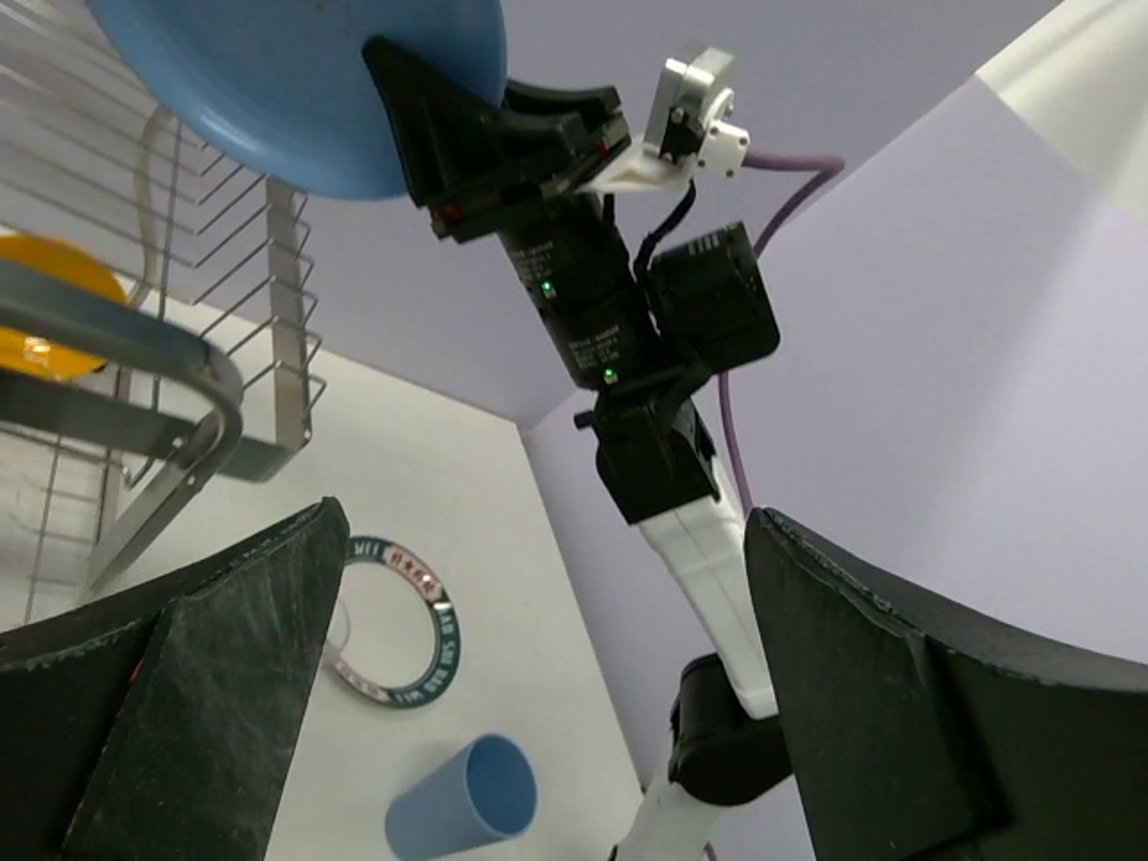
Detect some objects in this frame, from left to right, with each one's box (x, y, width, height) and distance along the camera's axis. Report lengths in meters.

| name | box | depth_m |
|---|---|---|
| metal dish rack | [0, 0, 325, 628] | 0.241 |
| yellow bowl | [0, 235, 127, 145] | 0.574 |
| round ring with lettering | [328, 536, 133, 174] | 0.780 |
| blue cup | [386, 734, 150, 127] | 0.645 |

